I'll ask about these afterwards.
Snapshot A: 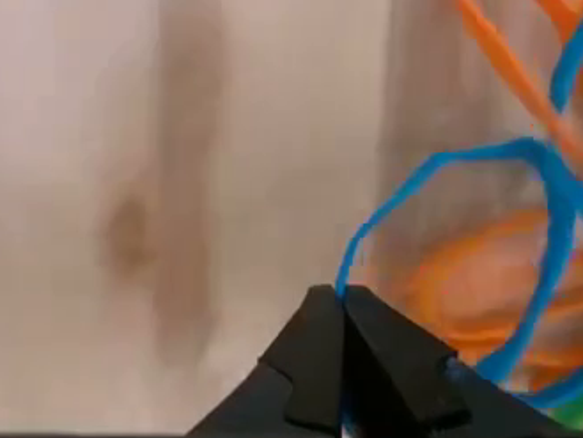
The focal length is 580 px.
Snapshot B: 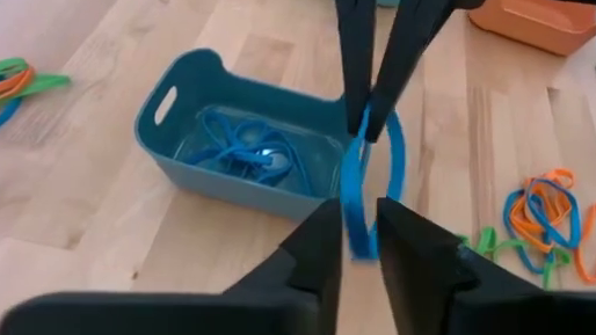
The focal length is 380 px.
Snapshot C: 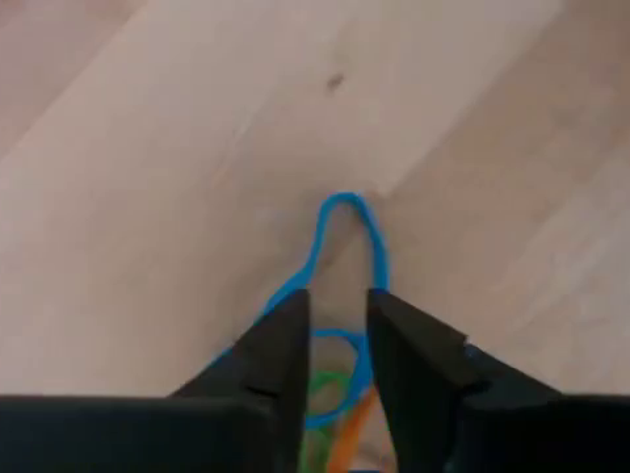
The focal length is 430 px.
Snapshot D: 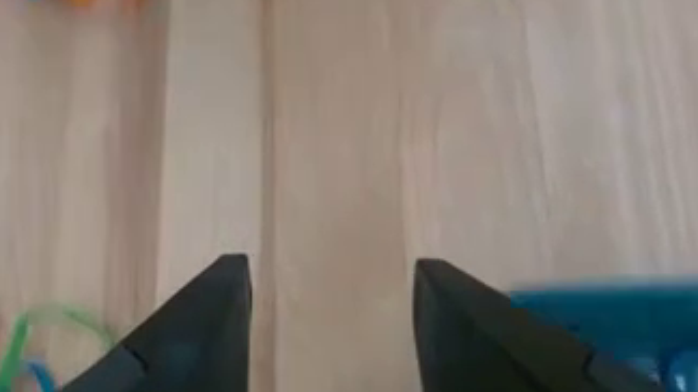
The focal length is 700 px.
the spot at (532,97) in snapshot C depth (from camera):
5.6 inches
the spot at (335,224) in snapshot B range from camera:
3.4 inches
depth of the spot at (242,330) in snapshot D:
3.5 inches
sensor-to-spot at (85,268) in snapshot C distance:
5.0 inches
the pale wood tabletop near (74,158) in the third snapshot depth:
4.9 inches
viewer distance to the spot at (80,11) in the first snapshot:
4.4 inches
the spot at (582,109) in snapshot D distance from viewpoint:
9.5 inches
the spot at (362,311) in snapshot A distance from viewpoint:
3.6 inches
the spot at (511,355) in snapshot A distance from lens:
5.3 inches
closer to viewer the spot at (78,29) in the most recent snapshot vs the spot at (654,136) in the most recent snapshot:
the spot at (654,136) in the most recent snapshot
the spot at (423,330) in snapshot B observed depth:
2.8 inches
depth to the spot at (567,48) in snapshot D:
9.7 inches
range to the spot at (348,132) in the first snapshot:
4.9 inches
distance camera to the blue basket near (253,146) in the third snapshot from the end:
12.2 inches
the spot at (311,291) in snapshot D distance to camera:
9.6 inches
